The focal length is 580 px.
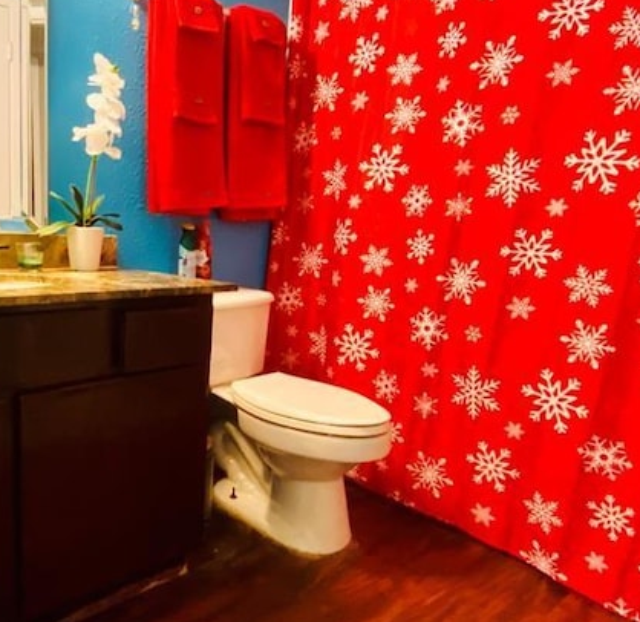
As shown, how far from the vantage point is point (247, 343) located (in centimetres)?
184

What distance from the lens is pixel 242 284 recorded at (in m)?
2.19

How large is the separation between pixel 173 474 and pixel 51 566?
33 cm

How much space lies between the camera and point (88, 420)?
1182mm

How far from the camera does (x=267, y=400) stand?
5.28 ft

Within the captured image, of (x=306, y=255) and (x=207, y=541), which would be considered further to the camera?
(x=306, y=255)

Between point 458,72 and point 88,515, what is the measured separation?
1517 mm

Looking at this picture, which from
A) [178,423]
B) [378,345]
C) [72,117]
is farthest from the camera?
[378,345]

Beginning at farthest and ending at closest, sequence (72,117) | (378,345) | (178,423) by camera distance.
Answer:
1. (378,345)
2. (72,117)
3. (178,423)

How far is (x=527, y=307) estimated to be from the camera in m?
1.61

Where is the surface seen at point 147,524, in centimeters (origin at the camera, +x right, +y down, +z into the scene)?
(-41, 51, 134)

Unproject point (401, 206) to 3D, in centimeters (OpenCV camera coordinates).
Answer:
(25, -33, 185)

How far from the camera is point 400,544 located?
1.75 meters

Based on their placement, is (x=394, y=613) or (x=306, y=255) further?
(x=306, y=255)

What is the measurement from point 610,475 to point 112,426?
1.21 metres

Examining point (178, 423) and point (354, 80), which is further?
point (354, 80)

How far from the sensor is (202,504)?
149cm

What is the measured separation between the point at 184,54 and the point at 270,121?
355 mm

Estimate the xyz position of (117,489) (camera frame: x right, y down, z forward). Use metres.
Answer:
(-0.46, 0.40, 1.27)

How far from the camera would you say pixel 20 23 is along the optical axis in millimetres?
1484

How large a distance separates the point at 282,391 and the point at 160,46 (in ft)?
3.59

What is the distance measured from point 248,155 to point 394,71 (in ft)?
1.74

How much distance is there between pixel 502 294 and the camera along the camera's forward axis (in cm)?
165
